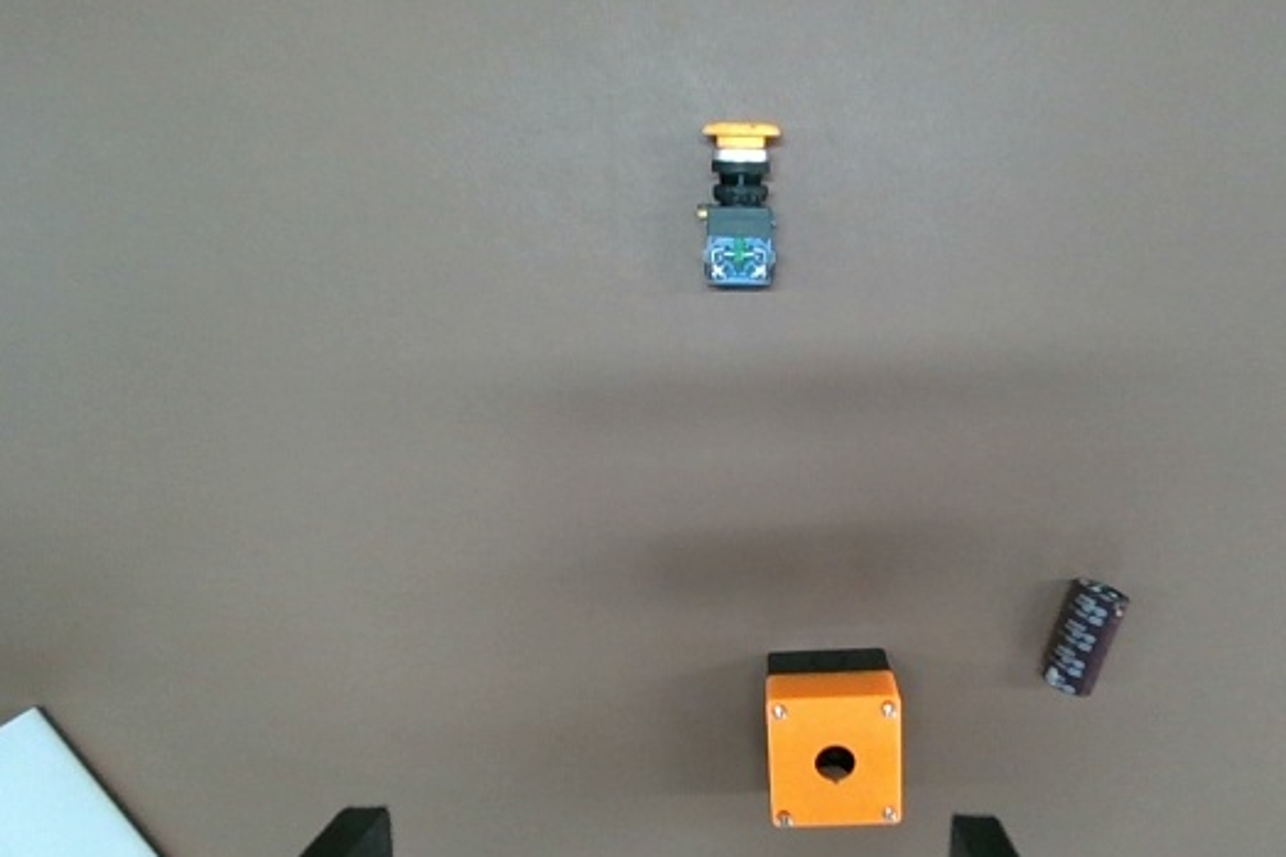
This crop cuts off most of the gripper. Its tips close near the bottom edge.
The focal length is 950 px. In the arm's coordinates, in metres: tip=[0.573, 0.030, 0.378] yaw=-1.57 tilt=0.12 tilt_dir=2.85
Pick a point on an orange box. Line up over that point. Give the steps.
Orange box: at (830, 703)
Going straight down, the gripper lands at: (738, 443)
Error right in the picture ≈ 0.049 m
Error up in the picture ≈ -0.132 m
Picture right, in the arm's axes = (cos(yaw), sin(yaw)) = (cos(-1.57), sin(-1.57)) = (0.001, -1.000)
Picture up, in the arm's axes = (-sin(yaw), cos(yaw)) = (1.000, 0.001)
Move = error right × picture right + error up × picture up = 0.049 × (0.001, -1.000) + (-0.132) × (1.000, 0.001) = (-0.132, -0.049) m
New position = tip + move = (0.573, 0.030) + (-0.132, -0.049) = (0.441, -0.019) m
Distance to move = √((-0.132)² + (-0.049)²) = 0.141 m
Lined up before moving (within 0.02 m)? 0.141 ≥ 0.02, so no
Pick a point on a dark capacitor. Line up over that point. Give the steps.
Dark capacitor: at (1093, 610)
Going straight down, the gripper lands at: (738, 443)
Error right in the picture ≈ 0.199 m
Error up in the picture ≈ -0.093 m
Picture right, in the arm's axes = (cos(yaw), sin(yaw)) = (cos(-1.57), sin(-1.57)) = (0.001, -1.000)
Picture up, in the arm's axes = (-sin(yaw), cos(yaw)) = (1.000, 0.001)
Move = error right × picture right + error up × picture up = 0.199 × (0.001, -1.000) + (-0.093) × (1.000, 0.001) = (-0.093, -0.199) m
New position = tip + move = (0.573, 0.030) + (-0.093, -0.199) = (0.480, -0.169) m
Distance to move = √((-0.093)² + (-0.199)²) = 0.220 m
Lined up before moving (within 0.02 m)? 0.220 ≥ 0.02, so no
